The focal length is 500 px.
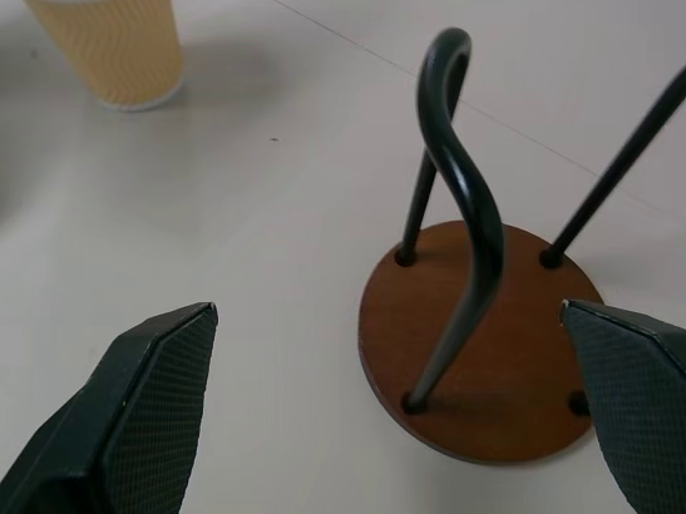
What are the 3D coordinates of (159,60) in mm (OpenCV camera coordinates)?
(-94, -101, 253)

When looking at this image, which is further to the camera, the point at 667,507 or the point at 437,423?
the point at 437,423

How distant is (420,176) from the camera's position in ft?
0.585

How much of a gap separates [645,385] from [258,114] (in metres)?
0.241

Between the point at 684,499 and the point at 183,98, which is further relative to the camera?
the point at 183,98

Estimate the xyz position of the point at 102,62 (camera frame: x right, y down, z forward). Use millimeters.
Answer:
(-119, -96, 242)

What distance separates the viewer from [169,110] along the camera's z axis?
274 mm

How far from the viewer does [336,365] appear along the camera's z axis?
0.204 metres

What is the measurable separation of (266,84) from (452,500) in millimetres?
234

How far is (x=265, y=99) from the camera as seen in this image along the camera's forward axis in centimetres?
28.2

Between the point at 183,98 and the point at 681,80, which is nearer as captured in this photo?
the point at 681,80

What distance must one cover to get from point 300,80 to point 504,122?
11.9 centimetres

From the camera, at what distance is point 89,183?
0.248 m

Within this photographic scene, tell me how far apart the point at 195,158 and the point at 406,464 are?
0.180m

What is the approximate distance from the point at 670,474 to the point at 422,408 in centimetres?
11.8

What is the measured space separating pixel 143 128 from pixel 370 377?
18.2 cm

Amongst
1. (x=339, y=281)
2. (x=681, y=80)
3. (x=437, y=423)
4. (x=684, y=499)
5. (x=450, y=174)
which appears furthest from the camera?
(x=339, y=281)

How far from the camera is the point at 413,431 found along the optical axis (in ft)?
0.613

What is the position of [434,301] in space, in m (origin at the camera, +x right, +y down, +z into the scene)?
(0.039, 0.019, 0.213)

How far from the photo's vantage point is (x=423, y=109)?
0.312 feet

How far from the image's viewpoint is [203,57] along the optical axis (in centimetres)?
29.6

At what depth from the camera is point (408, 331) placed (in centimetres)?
20.6

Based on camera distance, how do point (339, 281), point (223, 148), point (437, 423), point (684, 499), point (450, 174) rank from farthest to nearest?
1. point (223, 148)
2. point (339, 281)
3. point (437, 423)
4. point (450, 174)
5. point (684, 499)
